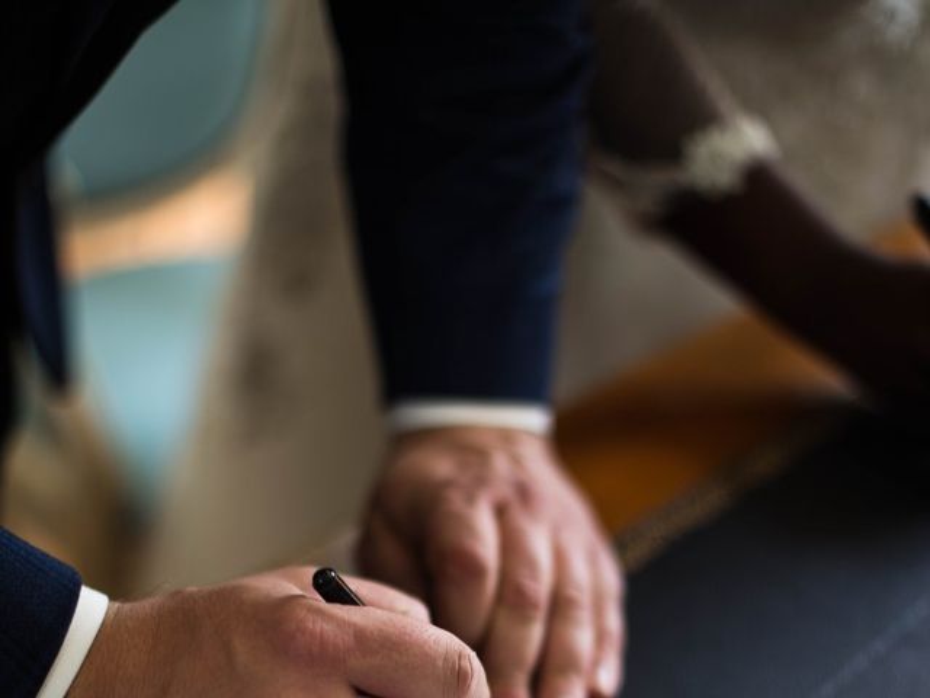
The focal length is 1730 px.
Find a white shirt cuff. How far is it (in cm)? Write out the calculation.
Position in the image: (468, 415)
Opposite edges: (387, 415), (551, 416)
Apparent size = √((551 − 387)² + (416 − 415)²) = 164 px
True size ≈ 8.0 cm
Distance from the camera = focal length × true size / apparent size = 1730 × 8.0 / 164 = 84.4 cm
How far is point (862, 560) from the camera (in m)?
0.829
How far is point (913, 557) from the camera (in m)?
0.829
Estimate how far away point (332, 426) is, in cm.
112.8
